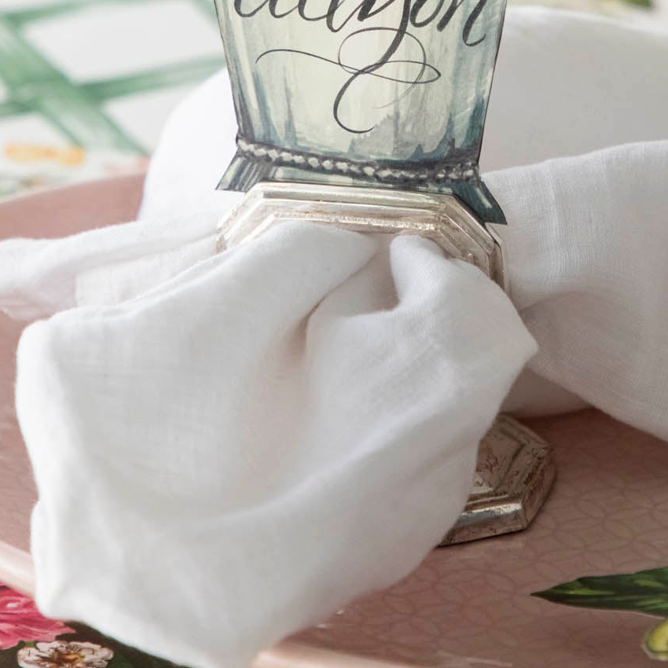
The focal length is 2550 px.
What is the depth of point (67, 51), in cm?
56.2
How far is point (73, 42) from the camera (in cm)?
56.6
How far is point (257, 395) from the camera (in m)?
0.31
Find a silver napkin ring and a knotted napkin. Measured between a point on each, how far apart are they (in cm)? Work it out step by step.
Silver napkin ring: at (367, 217), depth ~ 33.9 cm
Knotted napkin: at (419, 349), depth ~ 31.8 cm
Difference across the image ~ 1.6 cm
Depth difference = 33.9 - 31.8 = 2.1 cm
Distance = sqrt(difference across the image**2 + depth difference**2) = sqrt(1.6**2 + 2.1**2) = 2.6 cm
